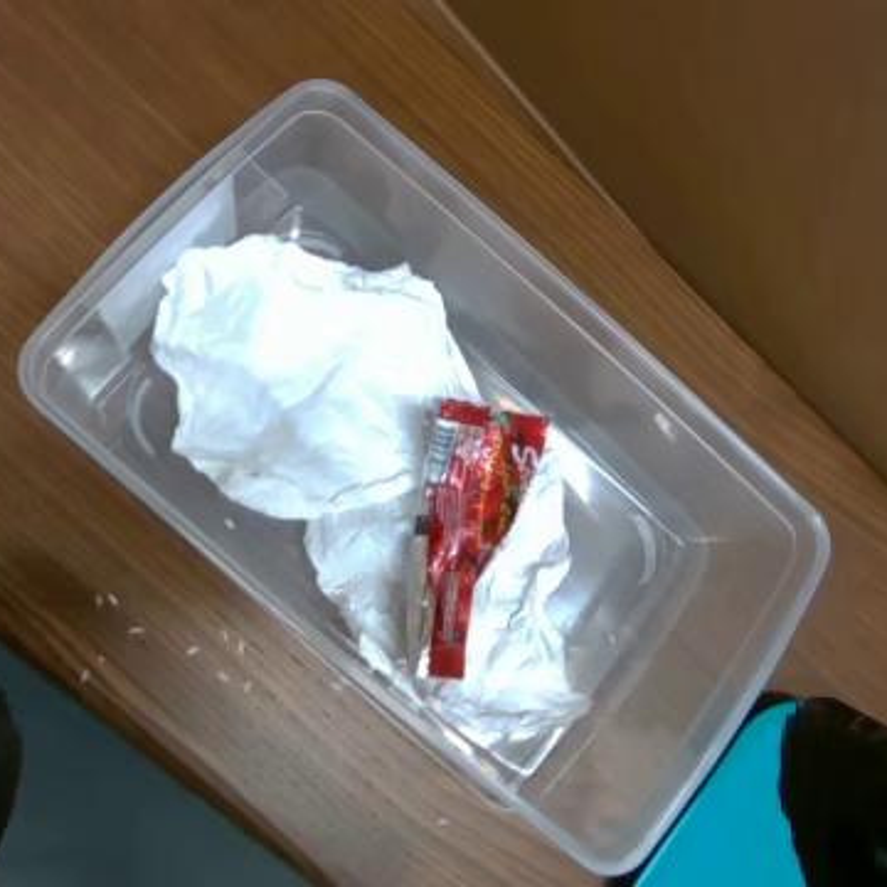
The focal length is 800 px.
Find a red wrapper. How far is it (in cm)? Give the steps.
Location: (486, 444)
Opposite edges: (445, 675), (493, 411)
Span in the image = √((493 - 445)² + (675 - 411)²) = 268 px
Physical span ≈ 13.2 cm
Depth = focal length × physical span / span in the image = 800 × 13.2 / 268 = 39.4 cm
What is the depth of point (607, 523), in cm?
44.9
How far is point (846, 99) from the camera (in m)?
0.350
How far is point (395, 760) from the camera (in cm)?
40.6
